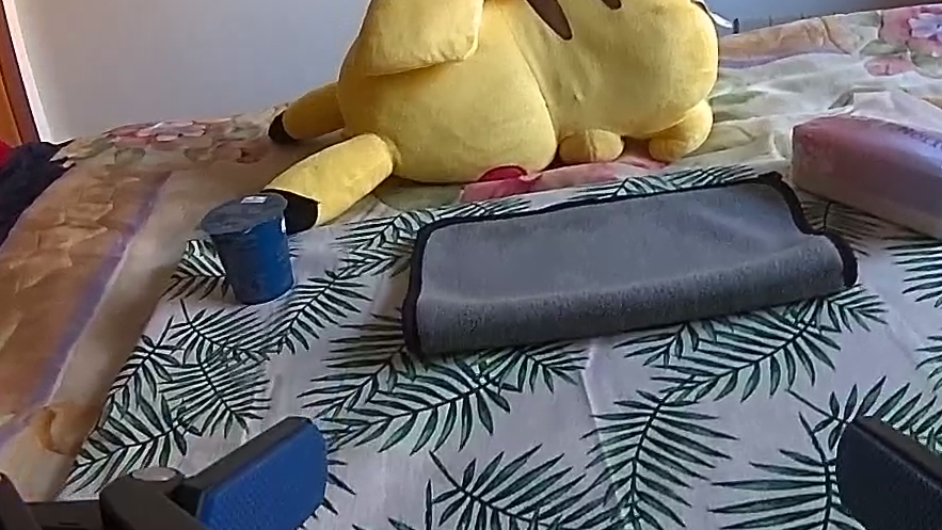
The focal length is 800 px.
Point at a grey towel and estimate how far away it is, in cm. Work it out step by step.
Pixel: (635, 274)
Edges: (408, 293), (828, 236)
Size in the image = √((828 - 408)² + (293 - 236)²) = 424 px
True size ≈ 28.9 cm
Distance from the camera = focal length × true size / size in the image = 800 × 28.9 / 424 = 54.5 cm
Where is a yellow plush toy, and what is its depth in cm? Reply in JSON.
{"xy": [481, 62], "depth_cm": 73.5}
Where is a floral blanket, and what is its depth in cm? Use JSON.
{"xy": [6, 389], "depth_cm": 47.5}
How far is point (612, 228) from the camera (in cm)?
61.0
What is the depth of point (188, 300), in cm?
56.6
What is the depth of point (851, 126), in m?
0.62
